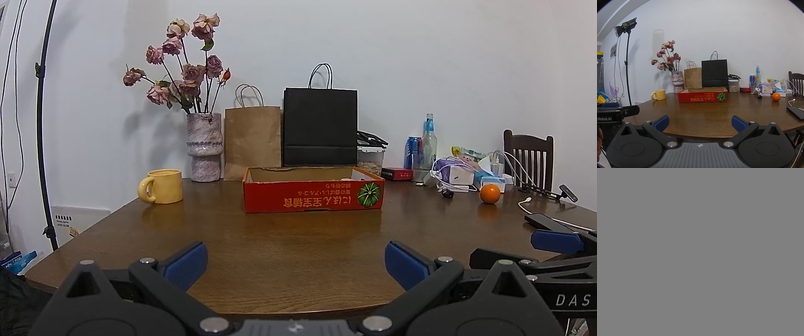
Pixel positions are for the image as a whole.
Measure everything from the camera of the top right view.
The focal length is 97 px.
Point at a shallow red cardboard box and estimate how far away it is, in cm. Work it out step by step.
Position in the image: (702, 97)
Endpoints: (678, 96), (727, 94)
Apparent size = sqrt((727 - 678)^2 + (96 - 94)^2) = 49 px
Actual size: about 32.6 cm
Distance = focal length * actual size / apparent size = 97 * 32.6 / 49 = 64.5 cm
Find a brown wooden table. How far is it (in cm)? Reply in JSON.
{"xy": [700, 113], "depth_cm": 44.0}
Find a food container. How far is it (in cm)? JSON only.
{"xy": [733, 85], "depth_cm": 89.5}
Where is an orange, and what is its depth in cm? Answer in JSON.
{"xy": [776, 97], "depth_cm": 49.3}
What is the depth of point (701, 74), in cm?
97.5
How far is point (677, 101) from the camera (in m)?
0.692
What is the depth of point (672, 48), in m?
0.793
